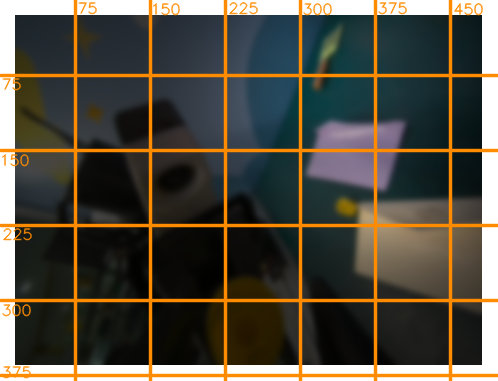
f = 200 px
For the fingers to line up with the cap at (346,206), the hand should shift 17 centimeters to the right.
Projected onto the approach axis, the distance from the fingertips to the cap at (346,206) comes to 24 centimeters.
